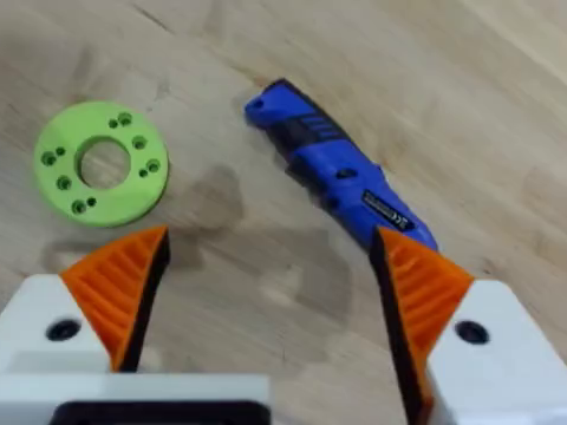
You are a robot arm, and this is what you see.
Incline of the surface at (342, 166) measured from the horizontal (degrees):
9
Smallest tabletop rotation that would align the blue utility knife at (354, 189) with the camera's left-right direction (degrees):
46
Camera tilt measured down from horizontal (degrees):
72
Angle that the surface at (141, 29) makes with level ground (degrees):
0
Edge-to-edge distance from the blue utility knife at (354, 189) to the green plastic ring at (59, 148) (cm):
7
